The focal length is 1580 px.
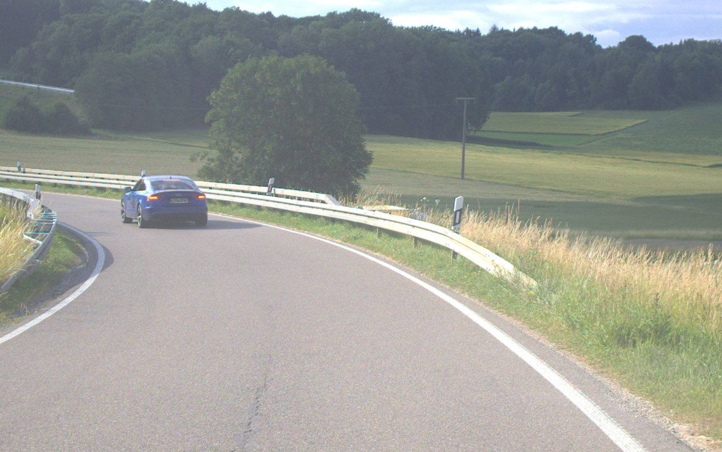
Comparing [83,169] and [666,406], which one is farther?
[83,169]

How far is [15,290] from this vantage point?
2035 cm

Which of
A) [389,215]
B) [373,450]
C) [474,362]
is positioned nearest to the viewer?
[373,450]

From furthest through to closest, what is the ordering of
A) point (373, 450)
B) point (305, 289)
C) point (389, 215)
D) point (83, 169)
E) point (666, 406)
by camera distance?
point (83, 169) > point (389, 215) > point (305, 289) > point (666, 406) > point (373, 450)

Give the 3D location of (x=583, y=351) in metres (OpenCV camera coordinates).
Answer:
(1.96, 1.10, 13.94)

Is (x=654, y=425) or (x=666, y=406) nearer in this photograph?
(x=654, y=425)

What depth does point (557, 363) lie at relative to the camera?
13.2 meters

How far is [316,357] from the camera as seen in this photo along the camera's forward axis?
1383 centimetres

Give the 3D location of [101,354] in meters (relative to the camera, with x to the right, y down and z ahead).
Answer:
(-2.34, 1.15, 14.33)

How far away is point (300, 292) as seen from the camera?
21.4 meters

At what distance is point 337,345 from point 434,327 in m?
2.00

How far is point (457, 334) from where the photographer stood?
15586 millimetres

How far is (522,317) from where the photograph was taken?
17.3 meters

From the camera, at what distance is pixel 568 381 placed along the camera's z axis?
1203cm

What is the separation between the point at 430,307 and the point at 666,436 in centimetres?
940

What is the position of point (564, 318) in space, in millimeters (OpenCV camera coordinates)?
(2076, 936, 16148)

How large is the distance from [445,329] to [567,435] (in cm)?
666

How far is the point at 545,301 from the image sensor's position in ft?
57.4

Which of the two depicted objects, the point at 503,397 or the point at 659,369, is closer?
the point at 503,397

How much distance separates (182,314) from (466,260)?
23.7 feet

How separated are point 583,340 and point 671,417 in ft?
14.5

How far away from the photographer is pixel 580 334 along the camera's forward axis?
15.0 m

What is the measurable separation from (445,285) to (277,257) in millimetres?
7413
